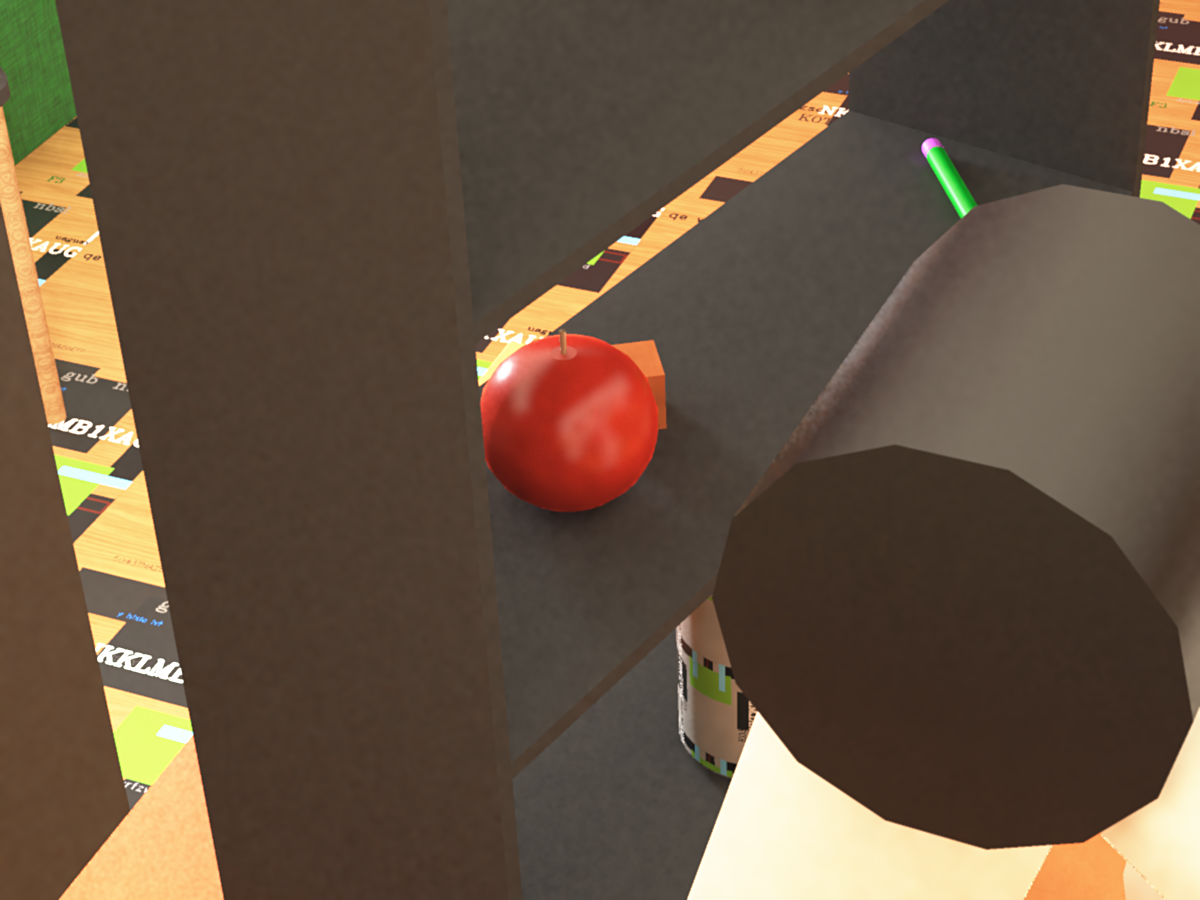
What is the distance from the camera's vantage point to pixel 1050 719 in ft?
1.470

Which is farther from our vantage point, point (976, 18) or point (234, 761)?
point (976, 18)

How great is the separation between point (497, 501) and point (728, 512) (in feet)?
0.303

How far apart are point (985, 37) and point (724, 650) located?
0.330m

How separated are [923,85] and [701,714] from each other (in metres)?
0.338

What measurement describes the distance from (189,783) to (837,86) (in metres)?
2.678

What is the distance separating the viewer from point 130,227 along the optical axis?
0.792 metres

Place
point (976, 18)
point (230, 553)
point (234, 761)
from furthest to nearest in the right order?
point (976, 18)
point (234, 761)
point (230, 553)

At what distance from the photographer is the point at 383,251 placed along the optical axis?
28.30 inches

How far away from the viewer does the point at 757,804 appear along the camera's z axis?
1.759ft

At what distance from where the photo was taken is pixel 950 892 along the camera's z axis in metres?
0.517

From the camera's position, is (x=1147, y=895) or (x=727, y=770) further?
(x=727, y=770)

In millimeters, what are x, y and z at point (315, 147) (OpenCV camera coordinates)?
(-85, -90, 714)

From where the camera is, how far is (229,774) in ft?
3.065

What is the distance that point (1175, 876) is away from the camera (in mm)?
458

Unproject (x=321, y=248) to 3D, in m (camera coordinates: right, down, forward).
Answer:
(-0.086, -0.062, 0.736)

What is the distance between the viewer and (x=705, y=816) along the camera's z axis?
1.057 m

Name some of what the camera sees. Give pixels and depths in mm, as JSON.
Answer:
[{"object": "pen", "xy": [948, 176], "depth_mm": 1133}]
